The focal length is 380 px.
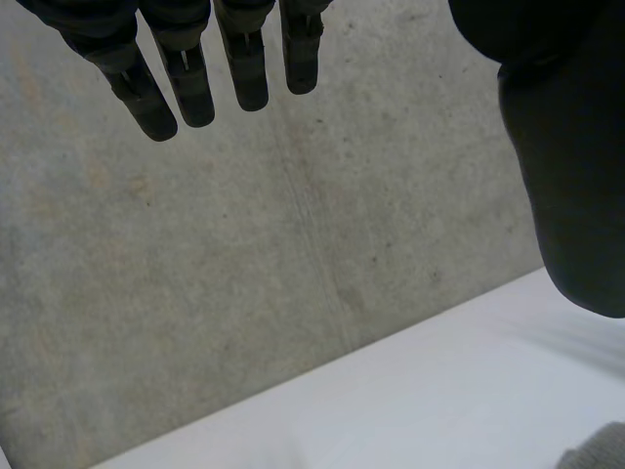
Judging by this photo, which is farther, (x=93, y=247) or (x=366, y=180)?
(x=366, y=180)

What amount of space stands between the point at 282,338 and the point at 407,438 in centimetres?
29.4

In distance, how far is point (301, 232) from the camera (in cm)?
68.9

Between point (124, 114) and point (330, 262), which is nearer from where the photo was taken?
point (124, 114)

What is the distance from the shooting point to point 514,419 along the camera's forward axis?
0.441 meters

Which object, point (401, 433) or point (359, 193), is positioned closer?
point (401, 433)

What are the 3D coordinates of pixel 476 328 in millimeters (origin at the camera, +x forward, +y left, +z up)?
(666, -283, -159)

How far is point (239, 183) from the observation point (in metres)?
0.656

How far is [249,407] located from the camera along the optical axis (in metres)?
0.644

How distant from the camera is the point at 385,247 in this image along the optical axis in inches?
28.82

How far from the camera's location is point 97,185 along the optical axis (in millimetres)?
601

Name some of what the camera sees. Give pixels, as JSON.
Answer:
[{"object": "towel", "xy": [598, 451]}]

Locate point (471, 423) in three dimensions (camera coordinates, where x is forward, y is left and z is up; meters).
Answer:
(0.452, -0.188, -0.221)

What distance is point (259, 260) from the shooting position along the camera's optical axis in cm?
67.2

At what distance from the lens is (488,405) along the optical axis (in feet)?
1.561

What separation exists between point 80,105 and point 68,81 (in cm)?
3.8

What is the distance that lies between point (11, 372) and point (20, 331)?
0.065m

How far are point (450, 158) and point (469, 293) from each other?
0.277 metres
